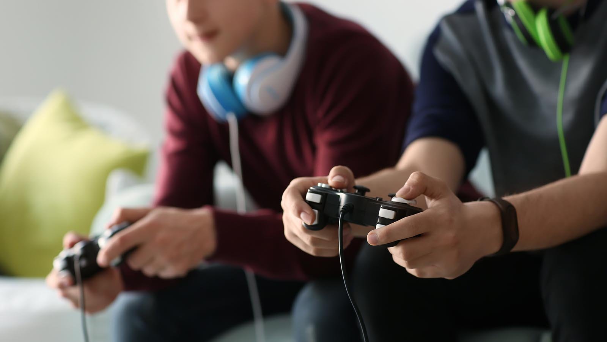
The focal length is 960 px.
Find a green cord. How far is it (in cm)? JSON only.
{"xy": [560, 116], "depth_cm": 147.2}
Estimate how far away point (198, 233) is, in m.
1.557
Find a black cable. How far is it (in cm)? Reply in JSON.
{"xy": [343, 271], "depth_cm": 116.4}
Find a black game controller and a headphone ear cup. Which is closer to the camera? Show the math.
Black game controller: pixel (360, 207), depth: about 113.6 cm
Headphone ear cup: pixel (257, 83), depth: about 166.0 cm
Comparison: 113.6 < 166.0
Closer to the camera: black game controller
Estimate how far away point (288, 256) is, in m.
1.553
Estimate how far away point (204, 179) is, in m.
1.882
